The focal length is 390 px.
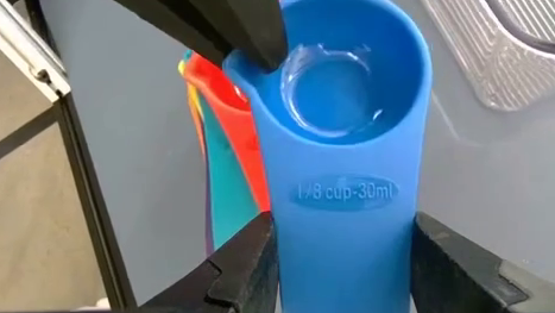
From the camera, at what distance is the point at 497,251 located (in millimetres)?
181

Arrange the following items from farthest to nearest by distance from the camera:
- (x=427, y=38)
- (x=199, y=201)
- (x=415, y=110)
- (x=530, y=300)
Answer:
(x=199, y=201), (x=427, y=38), (x=415, y=110), (x=530, y=300)

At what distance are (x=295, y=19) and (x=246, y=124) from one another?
2.69 inches

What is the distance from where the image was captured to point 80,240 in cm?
27.8

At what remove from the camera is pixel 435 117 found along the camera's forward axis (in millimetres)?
205

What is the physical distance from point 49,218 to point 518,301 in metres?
0.312

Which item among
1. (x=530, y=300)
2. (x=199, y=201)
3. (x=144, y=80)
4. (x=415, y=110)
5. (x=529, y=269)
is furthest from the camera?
(x=144, y=80)

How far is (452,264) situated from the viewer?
73 millimetres

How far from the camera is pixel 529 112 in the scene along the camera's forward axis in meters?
0.188

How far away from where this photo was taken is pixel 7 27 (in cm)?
29.0

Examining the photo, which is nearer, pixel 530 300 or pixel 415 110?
pixel 530 300

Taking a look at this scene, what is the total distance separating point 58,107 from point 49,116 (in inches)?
0.42

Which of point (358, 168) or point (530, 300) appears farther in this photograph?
point (358, 168)

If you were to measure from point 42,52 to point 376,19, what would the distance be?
293 mm

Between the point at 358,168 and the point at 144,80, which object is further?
the point at 144,80

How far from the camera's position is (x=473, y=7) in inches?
8.20

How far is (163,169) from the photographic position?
0.867 feet

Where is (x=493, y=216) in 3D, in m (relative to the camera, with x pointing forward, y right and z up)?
(0.184, 0.109, -0.030)

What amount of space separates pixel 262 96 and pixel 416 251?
53 mm

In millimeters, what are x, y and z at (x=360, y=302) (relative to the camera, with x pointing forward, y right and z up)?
(93, 21, -36)

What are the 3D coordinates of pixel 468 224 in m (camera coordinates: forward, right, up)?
(0.188, 0.098, -0.035)

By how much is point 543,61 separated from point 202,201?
0.210 m

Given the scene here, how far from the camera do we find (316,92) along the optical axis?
0.098m
